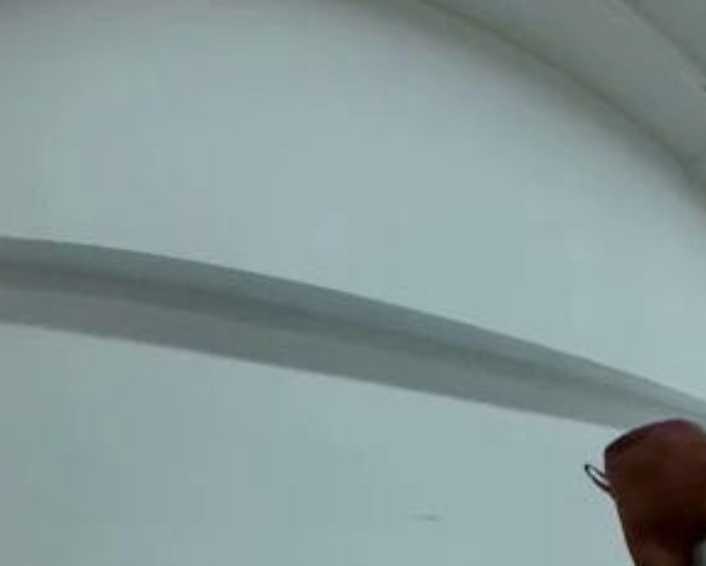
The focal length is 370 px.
spatial distance the cloth at pixel (689, 495) to the spot at (549, 540) - 101.2cm
distance from the spot at (615, 540) to the spot at (309, 564) - 100.6cm
the cloth at pixel (689, 495) range from camera - 10.0cm
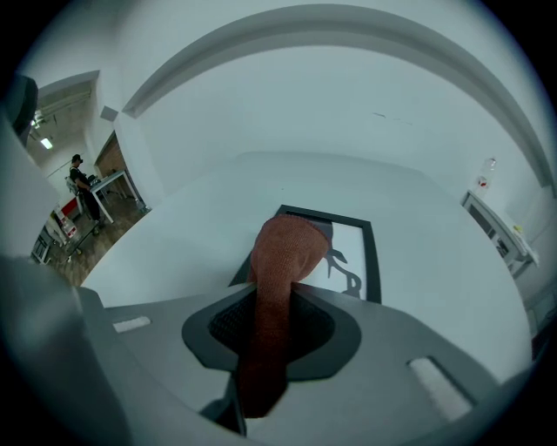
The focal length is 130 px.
spatial distance the spot at (196, 273) to the spot at (197, 142) - 90.4cm
distance from the spot at (397, 244) to the spot at (284, 182) - 27.1cm
the spot at (197, 142) range from camera - 70.0cm
